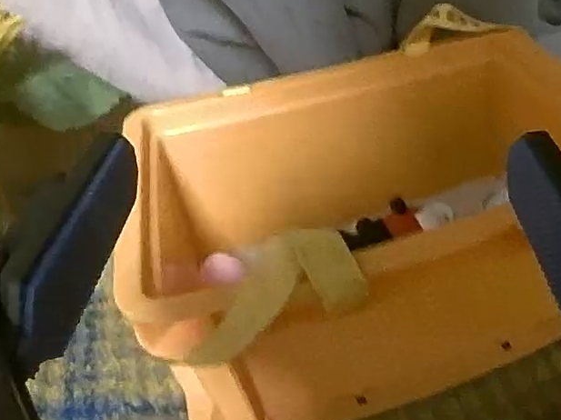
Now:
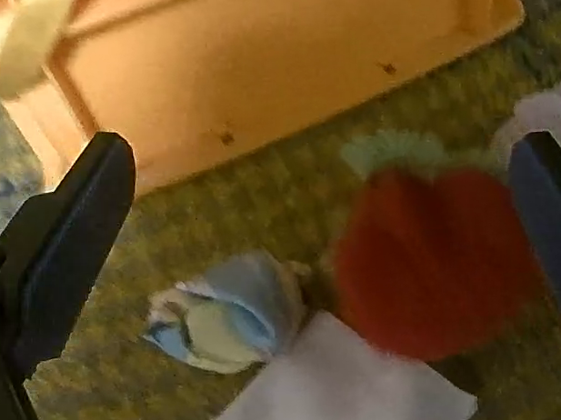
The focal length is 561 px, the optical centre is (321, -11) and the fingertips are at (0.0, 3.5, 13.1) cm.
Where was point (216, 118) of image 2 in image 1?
[354, 383]
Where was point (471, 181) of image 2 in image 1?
out of view
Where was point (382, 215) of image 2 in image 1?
out of view
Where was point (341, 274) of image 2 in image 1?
out of view
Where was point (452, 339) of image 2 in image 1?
out of view
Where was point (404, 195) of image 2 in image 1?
out of view
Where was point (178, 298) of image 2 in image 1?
out of view
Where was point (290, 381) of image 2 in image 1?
out of view
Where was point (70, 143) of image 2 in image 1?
[227, 397]
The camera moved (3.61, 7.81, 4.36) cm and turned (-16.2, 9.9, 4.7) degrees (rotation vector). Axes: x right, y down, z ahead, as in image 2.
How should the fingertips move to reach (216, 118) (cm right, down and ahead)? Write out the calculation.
Match in image 1: (354, 383)
Lens distortion: too large to triangulate
Depth by eye: about 26.9 cm
Right of the camera: about -5.2 cm
Down from the camera: about 6.4 cm
From the fingertips = (right, down, depth) - fingertips = (-5.2, 6.4, 26.9) - (0.0, 3.5, 13.1) = (-5.2, 2.9, 13.8) cm
Would closing now pinch that exact spot? no
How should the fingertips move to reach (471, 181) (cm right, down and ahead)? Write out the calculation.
Match in image 1: out of view, so can't triangulate
Depth by eye: about 18.0 cm
Right of the camera: about 5.2 cm
Down from the camera: about 6.6 cm
From the fingertips = (right, down, depth) - fingertips = (5.2, 6.6, 18.0) - (0.0, 3.5, 13.1) = (5.2, 3.1, 4.9) cm
Would closing now pinch that exact spot? no
